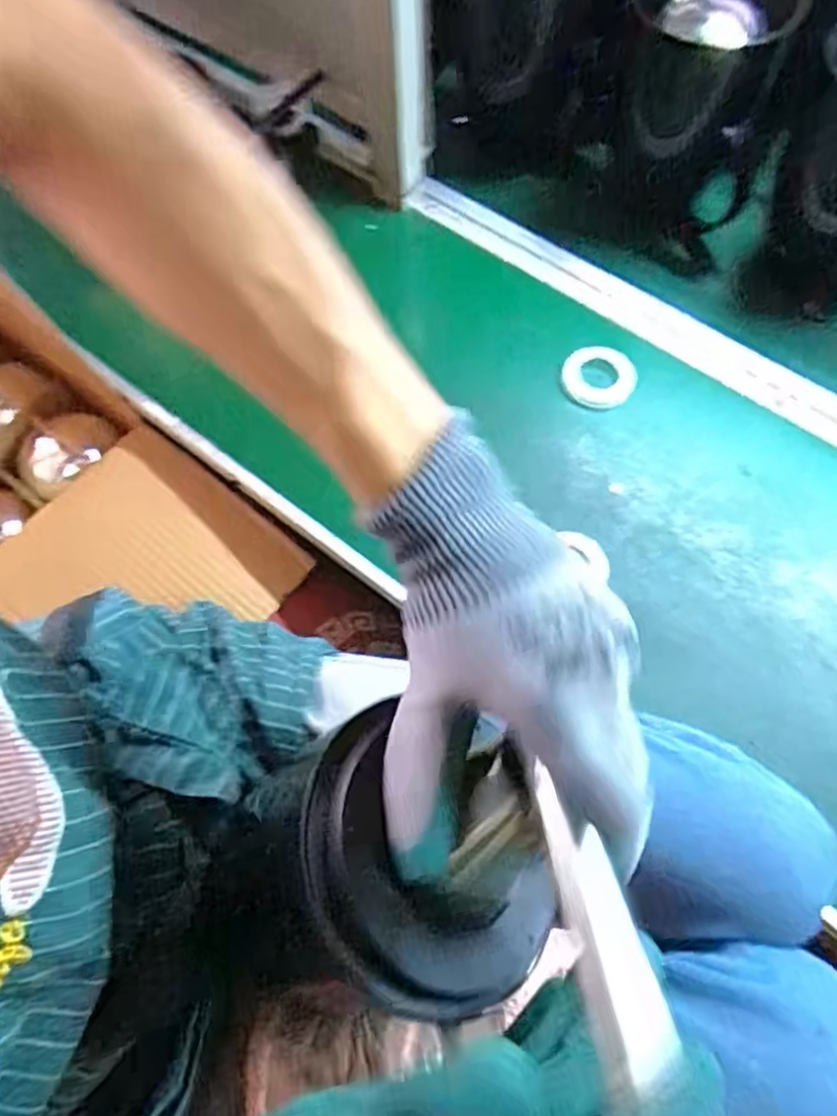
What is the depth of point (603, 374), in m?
0.609
